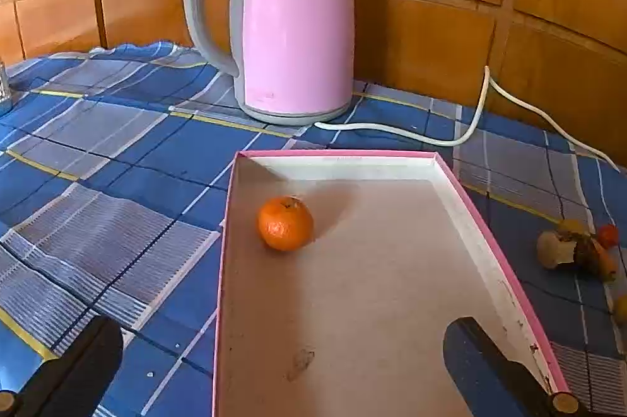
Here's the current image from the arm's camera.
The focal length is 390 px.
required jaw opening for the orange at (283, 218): 1.5 inches
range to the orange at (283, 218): 10.3 inches
